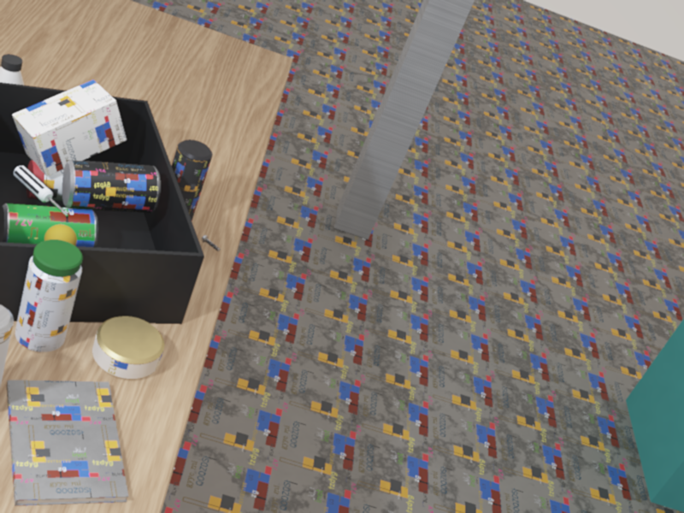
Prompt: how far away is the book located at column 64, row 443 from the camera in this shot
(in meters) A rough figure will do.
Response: The camera is 1.1 m from the book located at column 64, row 443.

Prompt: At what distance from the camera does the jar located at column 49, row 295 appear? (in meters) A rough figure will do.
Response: The depth is 1.1 m.

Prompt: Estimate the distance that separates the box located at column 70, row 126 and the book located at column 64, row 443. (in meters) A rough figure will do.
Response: It comes to 0.5 m.

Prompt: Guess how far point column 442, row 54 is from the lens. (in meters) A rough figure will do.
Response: 2.7 m, roughly.

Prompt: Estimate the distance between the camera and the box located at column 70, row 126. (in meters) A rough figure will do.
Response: I'd say 1.4 m.

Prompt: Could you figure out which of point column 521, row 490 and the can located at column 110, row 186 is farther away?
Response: That would be point column 521, row 490.

